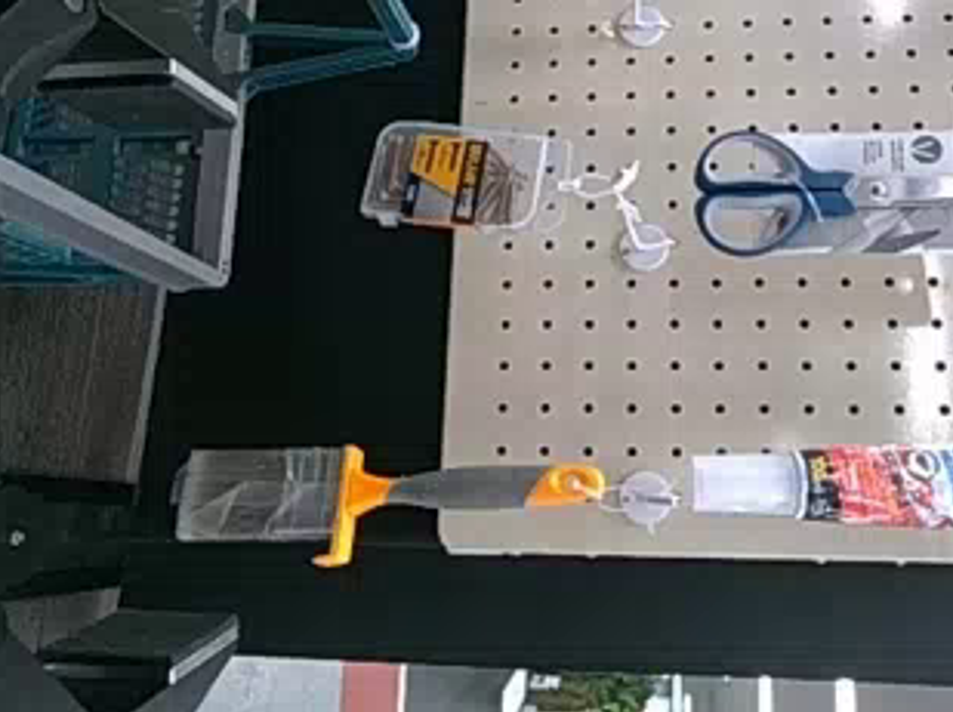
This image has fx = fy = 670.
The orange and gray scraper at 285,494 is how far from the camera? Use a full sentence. The distance between the camera and the orange and gray scraper at 285,494 comes out to 36.7 centimeters.
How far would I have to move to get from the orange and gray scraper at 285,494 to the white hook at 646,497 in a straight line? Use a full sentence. The estimated distance from the white hook at 646,497 to the orange and gray scraper at 285,494 is 21.5 centimeters.
